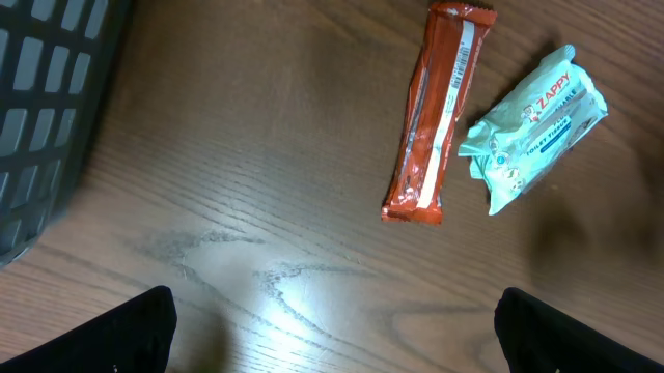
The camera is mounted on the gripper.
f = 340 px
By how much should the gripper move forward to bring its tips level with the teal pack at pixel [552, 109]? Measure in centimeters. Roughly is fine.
About 18 cm.
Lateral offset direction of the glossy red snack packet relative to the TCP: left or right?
The glossy red snack packet? right.
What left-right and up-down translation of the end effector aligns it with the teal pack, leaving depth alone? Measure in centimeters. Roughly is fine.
I'd say 17 cm to the right and 1 cm up.
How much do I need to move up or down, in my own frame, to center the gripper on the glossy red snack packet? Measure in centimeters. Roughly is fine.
7 cm up in the wrist view.
